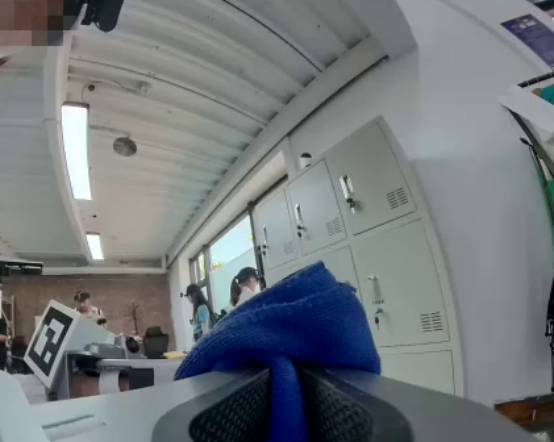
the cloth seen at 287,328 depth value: 0.087 metres.
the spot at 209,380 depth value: 0.064 metres.
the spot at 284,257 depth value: 1.059 metres.
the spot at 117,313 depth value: 3.501 metres.
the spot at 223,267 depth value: 3.162 metres.
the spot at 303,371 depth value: 0.081 metres.
